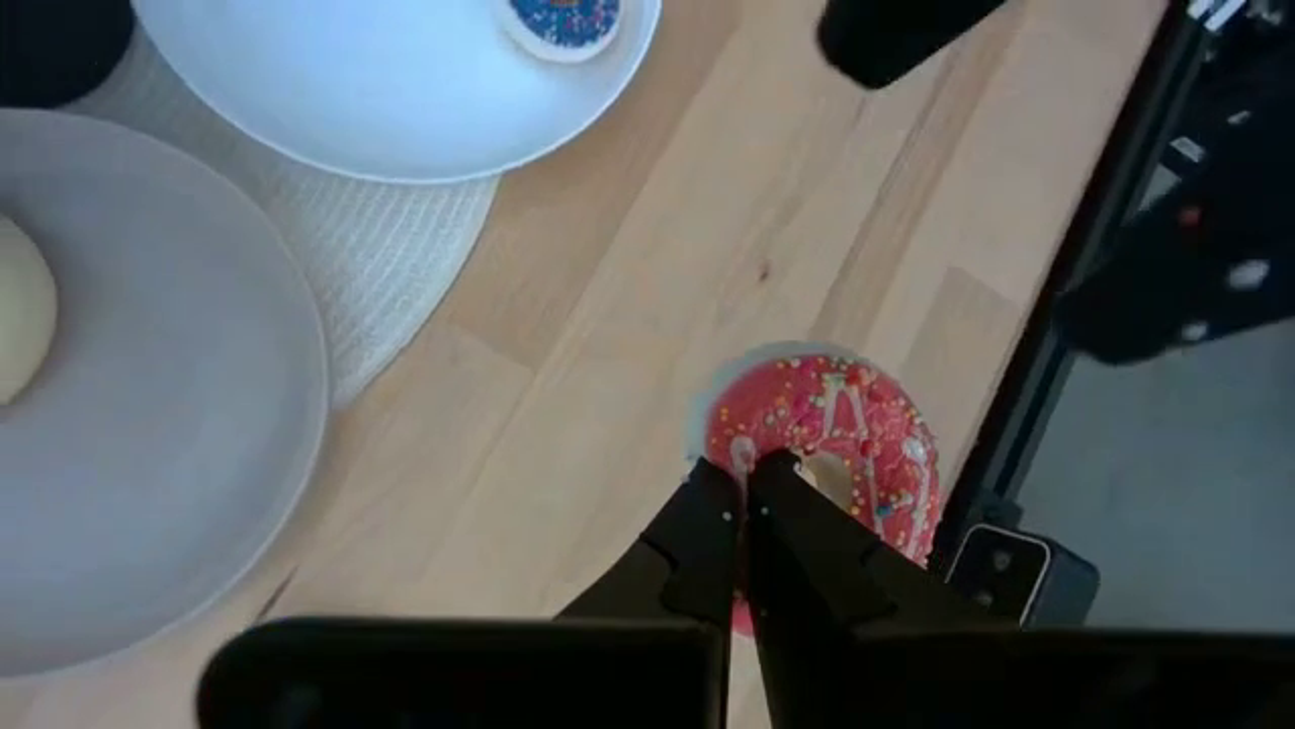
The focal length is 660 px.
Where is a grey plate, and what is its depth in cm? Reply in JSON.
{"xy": [164, 424], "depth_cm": 23.5}
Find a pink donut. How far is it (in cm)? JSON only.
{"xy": [806, 401], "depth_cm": 10.2}
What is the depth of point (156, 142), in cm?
22.6
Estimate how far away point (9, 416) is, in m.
0.23
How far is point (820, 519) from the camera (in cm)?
8.0
